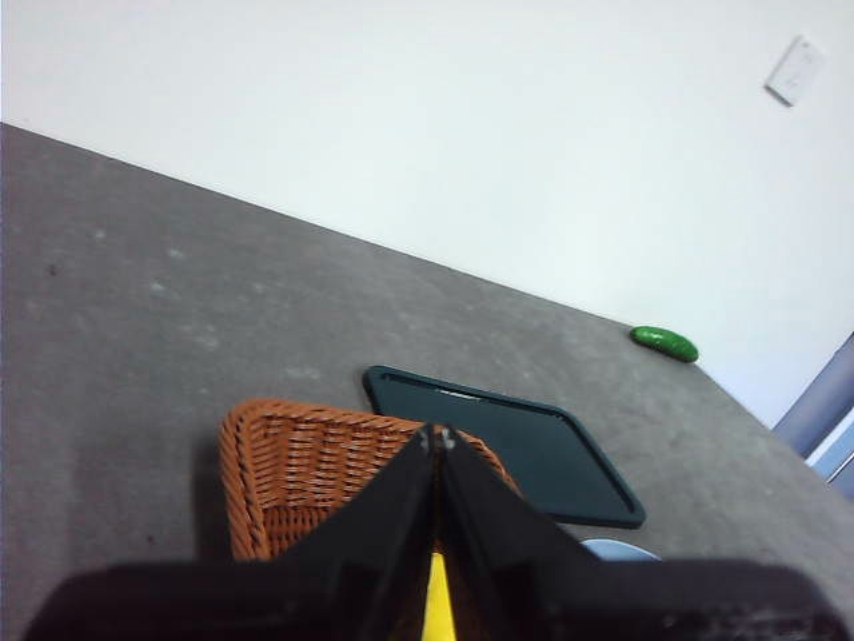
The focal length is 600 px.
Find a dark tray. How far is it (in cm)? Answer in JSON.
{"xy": [547, 450], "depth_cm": 60.2}
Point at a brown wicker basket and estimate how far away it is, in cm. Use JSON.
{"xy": [298, 460], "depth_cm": 37.1}
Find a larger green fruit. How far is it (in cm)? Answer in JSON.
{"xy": [659, 339], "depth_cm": 112.6}
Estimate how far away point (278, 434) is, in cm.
35.9
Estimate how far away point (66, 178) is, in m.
0.606
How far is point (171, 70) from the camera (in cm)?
68.1
